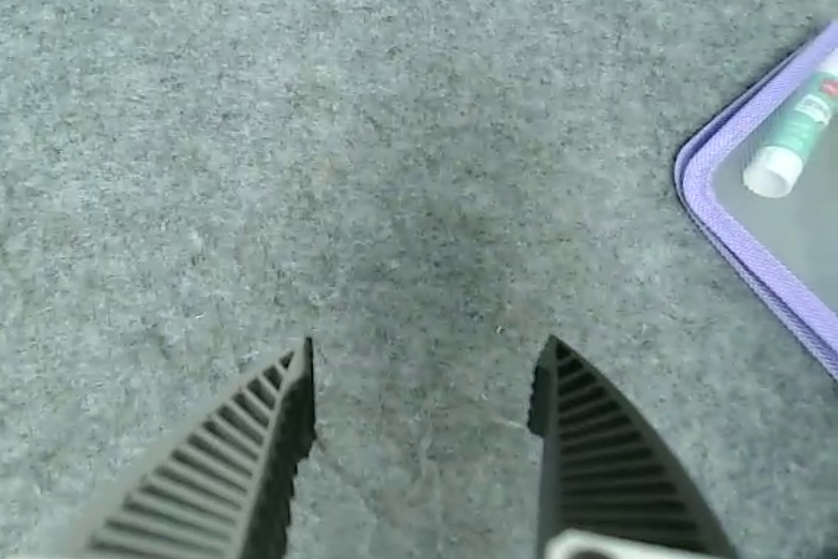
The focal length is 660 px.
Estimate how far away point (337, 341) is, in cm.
26.5
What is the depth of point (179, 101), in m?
0.284
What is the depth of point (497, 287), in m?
0.278
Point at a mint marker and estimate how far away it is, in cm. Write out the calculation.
Pixel: (800, 120)
Opposite edges: (778, 111), (819, 135)
Span in pixels = √((819 − 778)² + (135 − 111)²) = 48 px
True span ≈ 2.1 cm
Depth = focal length × true span / span in pixels = 660 × 2.1 / 48 = 28.9 cm
